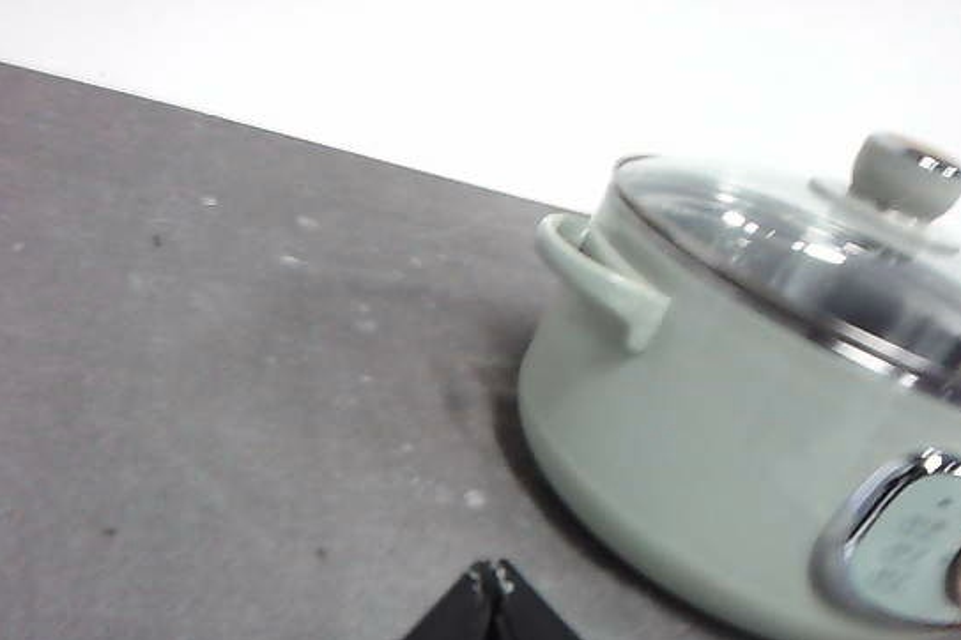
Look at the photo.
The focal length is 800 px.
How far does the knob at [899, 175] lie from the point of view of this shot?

Around 33.4 centimeters

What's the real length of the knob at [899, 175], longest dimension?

Around 4.3 centimeters

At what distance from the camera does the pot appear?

Around 28.2 centimeters

